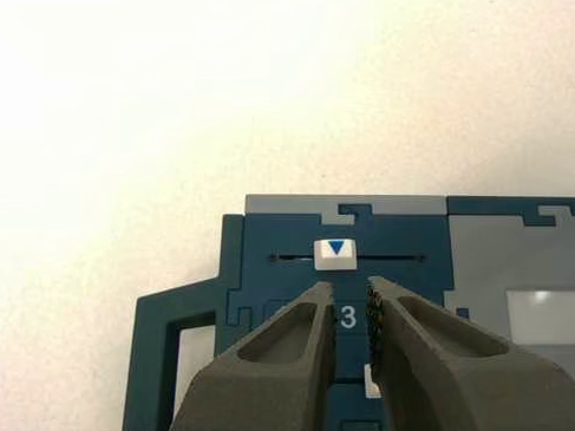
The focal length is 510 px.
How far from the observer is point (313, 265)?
237 millimetres

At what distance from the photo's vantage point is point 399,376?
0.112 m

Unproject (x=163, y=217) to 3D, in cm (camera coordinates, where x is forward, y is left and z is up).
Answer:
(34.0, 8.0, -0.2)

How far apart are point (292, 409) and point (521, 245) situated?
0.200m

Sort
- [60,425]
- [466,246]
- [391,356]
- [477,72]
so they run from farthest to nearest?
[477,72] → [60,425] → [466,246] → [391,356]

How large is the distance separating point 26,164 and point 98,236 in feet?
0.249

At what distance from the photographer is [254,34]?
387mm

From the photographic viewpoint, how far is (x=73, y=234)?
1.109ft

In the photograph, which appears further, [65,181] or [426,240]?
[65,181]

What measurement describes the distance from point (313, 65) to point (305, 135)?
0.190ft

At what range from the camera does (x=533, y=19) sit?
1.265 ft

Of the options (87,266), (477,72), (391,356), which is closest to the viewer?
(391,356)

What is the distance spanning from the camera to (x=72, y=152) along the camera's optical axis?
0.358 m

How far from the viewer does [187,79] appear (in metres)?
0.375

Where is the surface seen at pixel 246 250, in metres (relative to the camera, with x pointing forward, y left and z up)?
(0.240, 0.019, -0.017)

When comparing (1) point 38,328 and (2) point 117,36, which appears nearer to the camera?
(1) point 38,328

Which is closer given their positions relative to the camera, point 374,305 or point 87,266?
point 374,305

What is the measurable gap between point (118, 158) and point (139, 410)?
0.189 m

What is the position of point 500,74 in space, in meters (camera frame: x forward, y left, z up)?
(0.369, -0.158, 0.104)

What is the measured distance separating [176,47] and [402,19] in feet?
0.566

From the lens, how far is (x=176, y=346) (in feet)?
0.773

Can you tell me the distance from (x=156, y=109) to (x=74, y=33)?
0.309ft

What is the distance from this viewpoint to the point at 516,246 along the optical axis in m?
0.238
